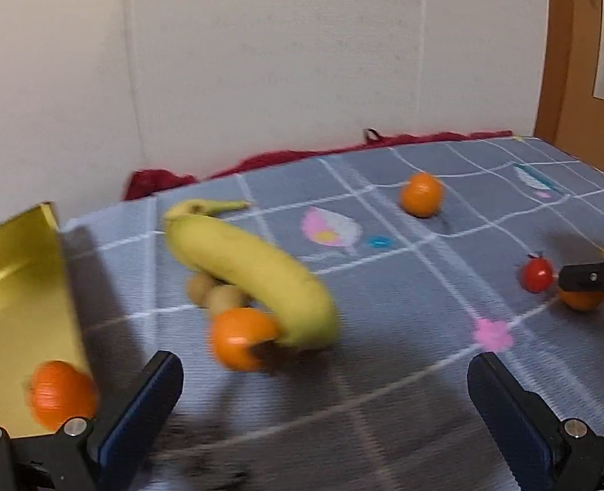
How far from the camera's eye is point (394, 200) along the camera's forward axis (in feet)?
1.099

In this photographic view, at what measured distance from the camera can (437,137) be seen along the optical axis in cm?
49.4

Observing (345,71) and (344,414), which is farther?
(345,71)

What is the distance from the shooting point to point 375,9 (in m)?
0.371

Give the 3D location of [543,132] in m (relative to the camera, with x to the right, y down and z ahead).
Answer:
(0.562, -0.272, 0.623)

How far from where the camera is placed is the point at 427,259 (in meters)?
0.256

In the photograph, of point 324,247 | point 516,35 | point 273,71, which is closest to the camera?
point 324,247

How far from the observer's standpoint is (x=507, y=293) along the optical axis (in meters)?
0.217

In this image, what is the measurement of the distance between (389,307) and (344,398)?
0.075 m

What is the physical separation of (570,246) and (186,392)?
1.152ft

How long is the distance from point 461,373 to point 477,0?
563mm

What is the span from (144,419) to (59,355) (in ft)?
0.549

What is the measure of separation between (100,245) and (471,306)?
32.2cm

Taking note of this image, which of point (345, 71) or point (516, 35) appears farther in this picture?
point (516, 35)

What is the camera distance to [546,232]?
0.281m

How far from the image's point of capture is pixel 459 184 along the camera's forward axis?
0.366 metres

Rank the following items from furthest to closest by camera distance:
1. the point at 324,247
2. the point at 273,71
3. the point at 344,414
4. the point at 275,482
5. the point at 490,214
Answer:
the point at 273,71 → the point at 490,214 → the point at 324,247 → the point at 344,414 → the point at 275,482

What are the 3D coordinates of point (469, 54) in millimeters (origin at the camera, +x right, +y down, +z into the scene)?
(272, -321, 452)

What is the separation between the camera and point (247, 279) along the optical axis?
20.3 centimetres

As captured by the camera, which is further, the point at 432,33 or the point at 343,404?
the point at 432,33

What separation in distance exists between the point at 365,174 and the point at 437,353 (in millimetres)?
248

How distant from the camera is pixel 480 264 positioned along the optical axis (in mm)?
247

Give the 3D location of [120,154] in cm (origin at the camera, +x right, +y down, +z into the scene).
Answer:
(-21.9, -11.0, 35.9)
